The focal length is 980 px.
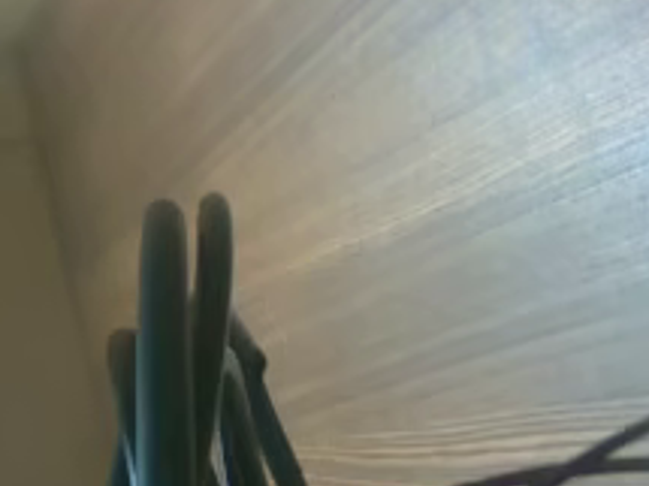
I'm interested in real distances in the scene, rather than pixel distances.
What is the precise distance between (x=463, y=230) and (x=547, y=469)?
142mm

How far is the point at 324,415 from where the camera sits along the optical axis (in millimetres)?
733

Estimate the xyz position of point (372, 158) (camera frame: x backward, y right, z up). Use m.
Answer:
(-0.654, 0.027, 0.055)

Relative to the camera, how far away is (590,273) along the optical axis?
538 millimetres

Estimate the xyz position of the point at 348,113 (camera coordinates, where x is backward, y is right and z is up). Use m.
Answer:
(-0.666, 0.012, 0.086)

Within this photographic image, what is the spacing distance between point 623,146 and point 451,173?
0.375ft

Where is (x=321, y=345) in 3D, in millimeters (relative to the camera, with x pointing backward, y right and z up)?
(-724, -6, -74)

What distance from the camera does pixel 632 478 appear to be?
538mm

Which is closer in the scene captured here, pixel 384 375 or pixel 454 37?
pixel 454 37

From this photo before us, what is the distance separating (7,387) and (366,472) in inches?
17.82

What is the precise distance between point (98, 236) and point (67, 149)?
0.108 m

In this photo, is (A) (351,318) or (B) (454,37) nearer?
(B) (454,37)

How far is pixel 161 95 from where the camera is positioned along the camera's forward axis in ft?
2.794

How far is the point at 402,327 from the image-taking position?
65.4cm

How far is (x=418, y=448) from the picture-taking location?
66.2 cm

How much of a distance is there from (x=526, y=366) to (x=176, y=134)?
1.286 feet

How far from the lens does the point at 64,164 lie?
103.0cm

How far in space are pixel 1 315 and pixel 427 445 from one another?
53.2cm

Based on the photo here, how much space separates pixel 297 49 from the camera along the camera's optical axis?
0.696 metres

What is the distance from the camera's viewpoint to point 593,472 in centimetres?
55.6
